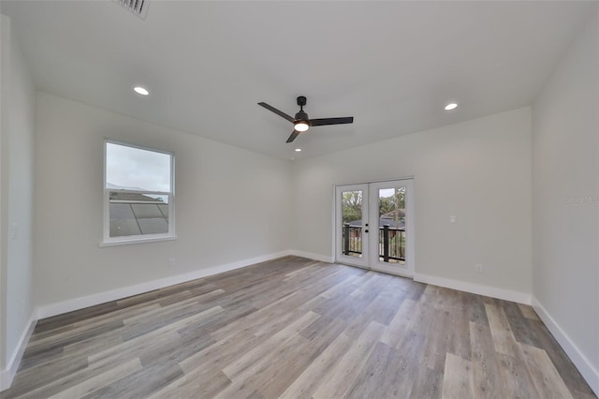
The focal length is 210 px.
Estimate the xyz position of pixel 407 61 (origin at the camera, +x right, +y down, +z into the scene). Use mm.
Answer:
(1090, -1393, 2078)

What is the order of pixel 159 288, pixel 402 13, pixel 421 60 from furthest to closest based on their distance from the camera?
pixel 159 288
pixel 421 60
pixel 402 13

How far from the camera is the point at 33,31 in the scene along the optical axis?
5.73 ft

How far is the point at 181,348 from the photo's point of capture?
6.69 feet

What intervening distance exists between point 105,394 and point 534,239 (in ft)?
16.4

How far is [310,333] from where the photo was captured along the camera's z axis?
2.28 m

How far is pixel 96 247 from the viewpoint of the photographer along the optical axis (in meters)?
2.98

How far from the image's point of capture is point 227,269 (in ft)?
14.8

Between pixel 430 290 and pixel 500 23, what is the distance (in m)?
3.51

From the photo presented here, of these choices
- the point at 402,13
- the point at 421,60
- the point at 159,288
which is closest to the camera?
the point at 402,13

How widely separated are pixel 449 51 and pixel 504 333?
3.02 metres

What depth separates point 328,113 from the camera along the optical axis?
317 centimetres

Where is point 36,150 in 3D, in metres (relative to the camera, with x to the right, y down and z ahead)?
(-3.31, -0.62, 2.59)

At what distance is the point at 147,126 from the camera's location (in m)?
3.50

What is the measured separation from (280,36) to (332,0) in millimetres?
509

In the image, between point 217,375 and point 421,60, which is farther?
point 421,60

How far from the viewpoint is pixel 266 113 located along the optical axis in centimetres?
319

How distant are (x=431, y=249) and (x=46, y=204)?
5882 mm

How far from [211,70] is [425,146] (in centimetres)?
376

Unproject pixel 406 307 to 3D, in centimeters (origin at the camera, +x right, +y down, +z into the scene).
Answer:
(150, 151, 288)

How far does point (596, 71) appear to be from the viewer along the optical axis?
5.31 ft

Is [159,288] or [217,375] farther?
[159,288]

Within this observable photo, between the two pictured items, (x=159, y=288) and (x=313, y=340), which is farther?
(x=159, y=288)
